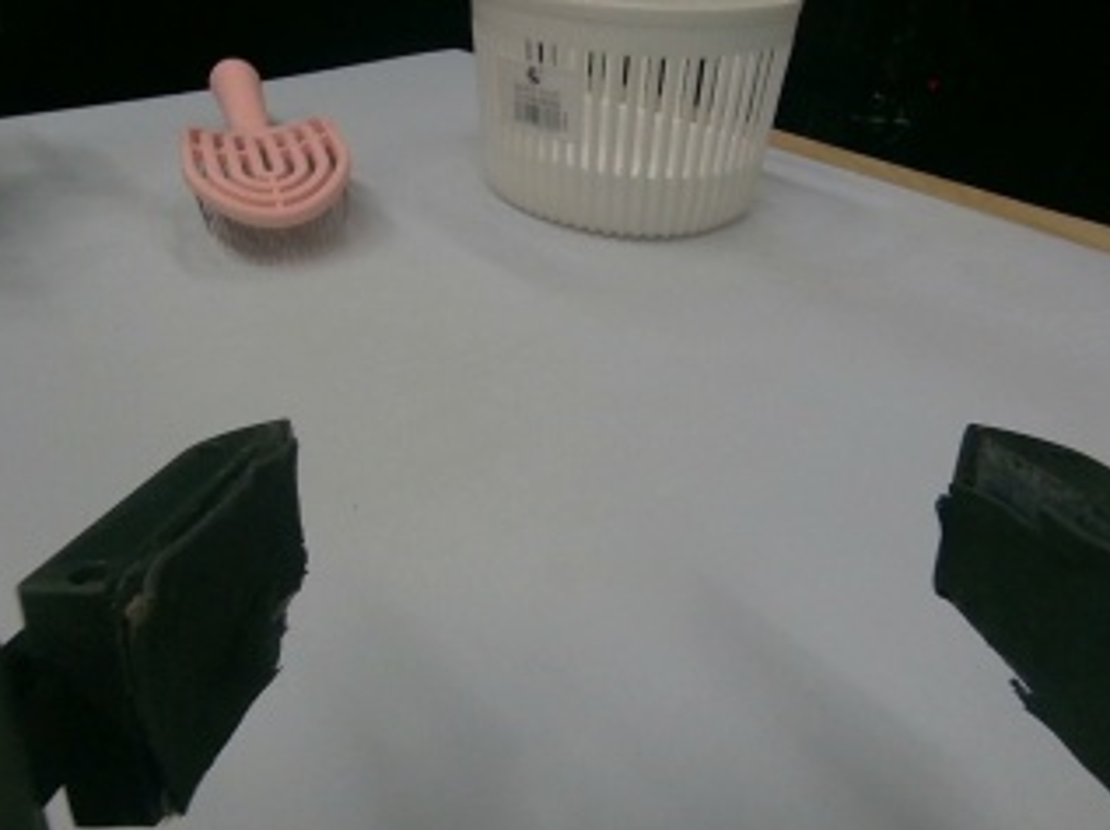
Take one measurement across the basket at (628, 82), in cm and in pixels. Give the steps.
Physical size ~ 13.9 cm
Edges: (481, 119), (772, 119)
Size in the image = 772 - 481 = 291 px
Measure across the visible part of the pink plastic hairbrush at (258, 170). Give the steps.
Physical size ~ 6.7 cm
Edges: (215, 232), (292, 123)
Size in the image = sqrt((292 - 215)**2 + (232 - 123)**2) = 133 px
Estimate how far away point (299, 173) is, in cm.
34.0
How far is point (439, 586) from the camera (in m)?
0.198
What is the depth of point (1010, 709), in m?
0.173
